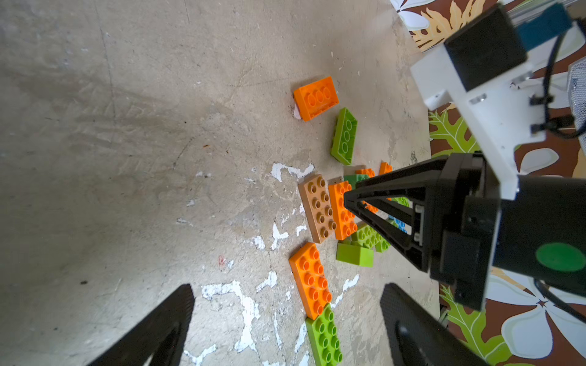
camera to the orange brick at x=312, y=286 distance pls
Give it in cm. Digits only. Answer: 20.7
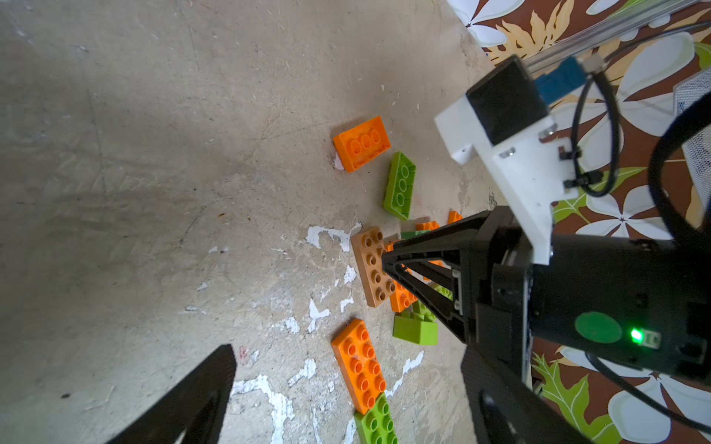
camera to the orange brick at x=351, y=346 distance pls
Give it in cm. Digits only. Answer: 20.1
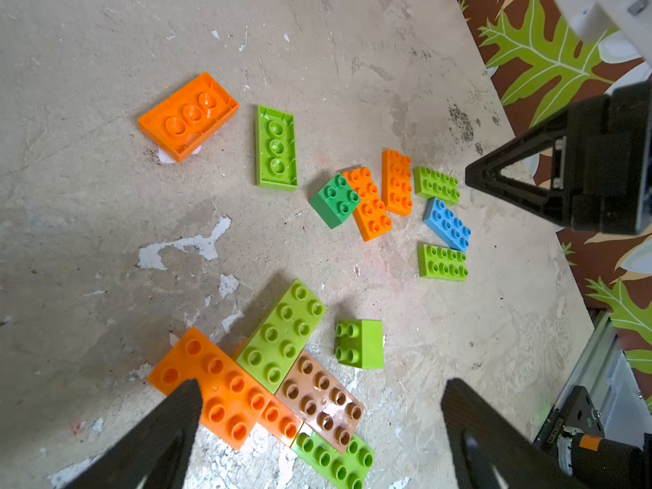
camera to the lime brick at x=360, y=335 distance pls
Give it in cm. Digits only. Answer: 19.9
